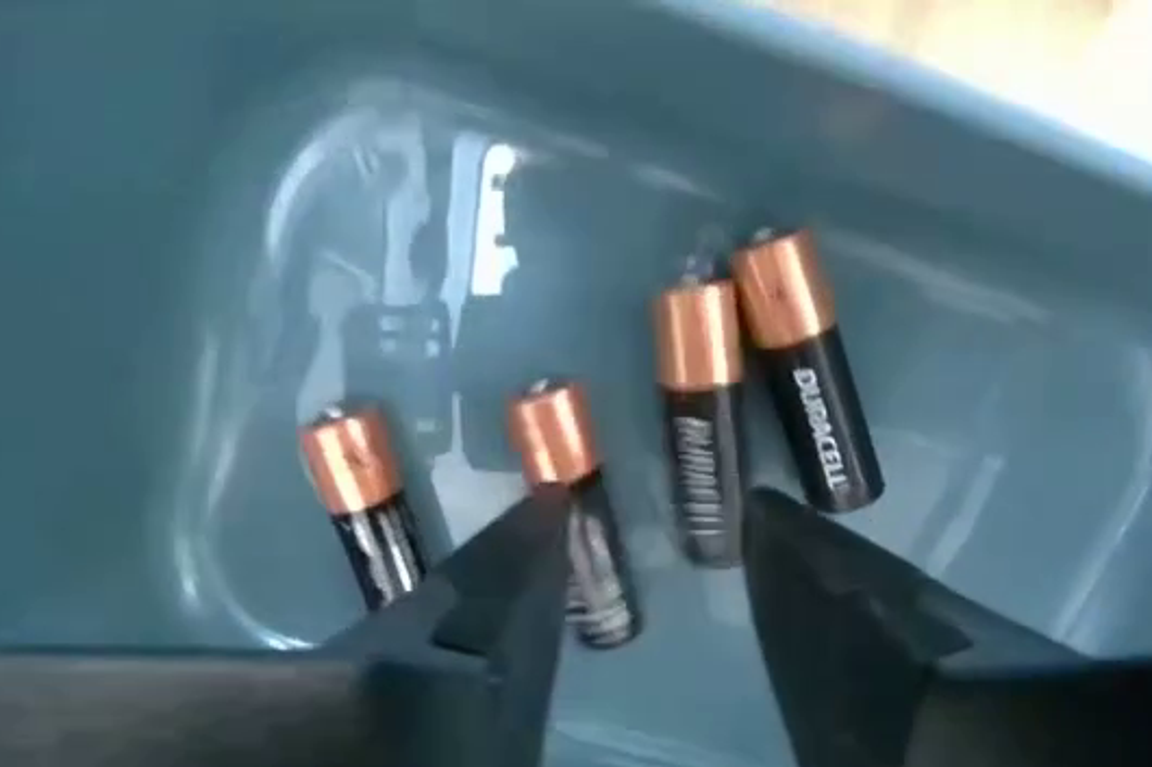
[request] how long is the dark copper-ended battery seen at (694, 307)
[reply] I'd put the dark copper-ended battery seen at (694, 307) at 4.8 cm.
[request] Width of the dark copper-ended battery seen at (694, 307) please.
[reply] Around 1.1 cm across.
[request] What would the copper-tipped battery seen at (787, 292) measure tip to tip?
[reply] Around 4.7 cm, longest side.
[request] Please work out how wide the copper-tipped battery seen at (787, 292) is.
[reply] Somewhere near 1.2 cm.
